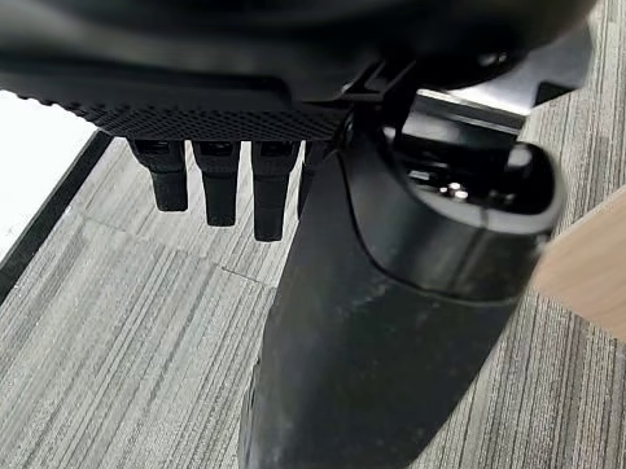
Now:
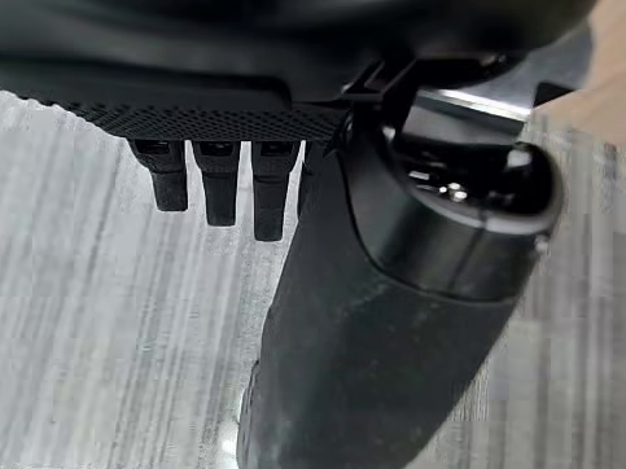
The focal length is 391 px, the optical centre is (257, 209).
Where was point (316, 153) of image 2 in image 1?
on the gripper
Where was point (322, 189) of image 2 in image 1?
on the gripper
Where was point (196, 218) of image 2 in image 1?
hidden
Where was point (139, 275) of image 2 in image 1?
[194, 418]
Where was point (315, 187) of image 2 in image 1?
on the gripper
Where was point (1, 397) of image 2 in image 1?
out of view
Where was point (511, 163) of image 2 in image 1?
on the gripper
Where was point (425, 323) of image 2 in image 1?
on the gripper
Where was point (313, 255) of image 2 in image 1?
on the gripper
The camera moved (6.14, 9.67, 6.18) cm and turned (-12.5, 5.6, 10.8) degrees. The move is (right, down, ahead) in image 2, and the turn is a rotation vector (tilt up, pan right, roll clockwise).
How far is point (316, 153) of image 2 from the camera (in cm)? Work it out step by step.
Same point in image 1: it moves with the camera, so can't triangulate
Depth ≈ 11.4 cm
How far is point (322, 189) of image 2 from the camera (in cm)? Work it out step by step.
Same point in image 1: it moves with the camera, so can't triangulate
Depth ≈ 7.0 cm
